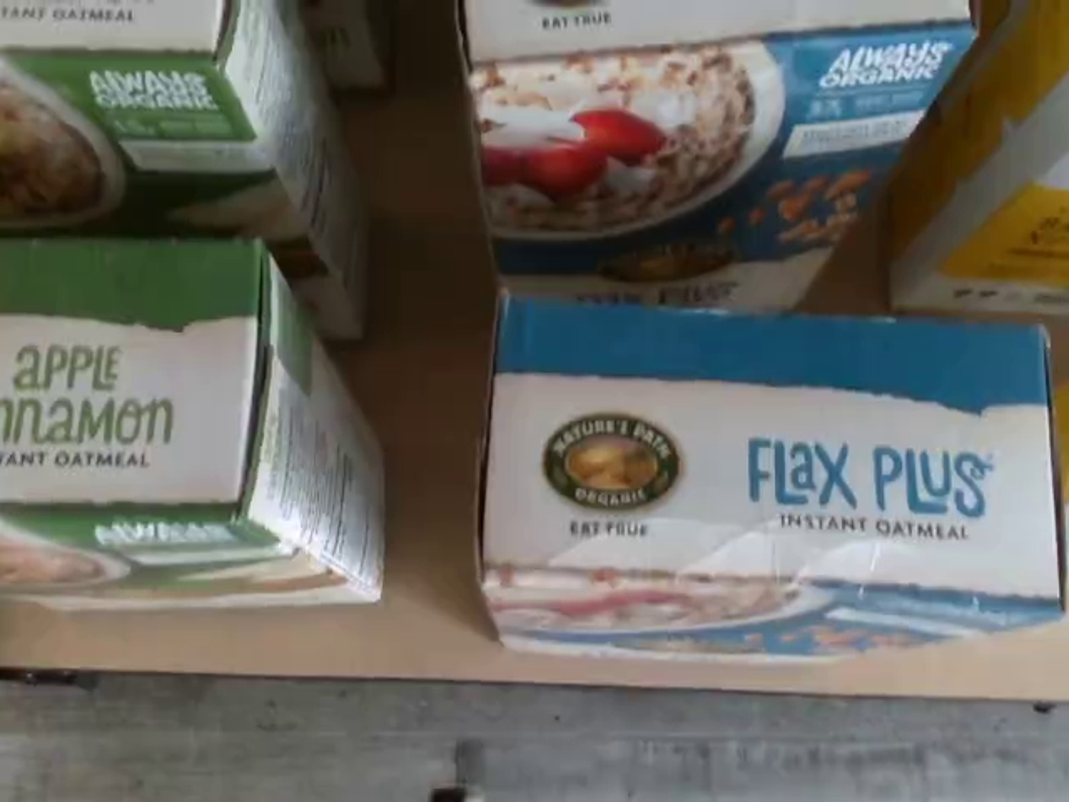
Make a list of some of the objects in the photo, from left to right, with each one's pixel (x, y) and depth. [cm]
green white oatmeal box: [121, 117]; 26.3 cm
green white oatmeal box: [176, 430]; 21.8 cm
blue white oatmeal box: [662, 483]; 21.4 cm
blue white oatmeal box: [680, 152]; 28.5 cm
yellow box: [977, 218]; 35.9 cm

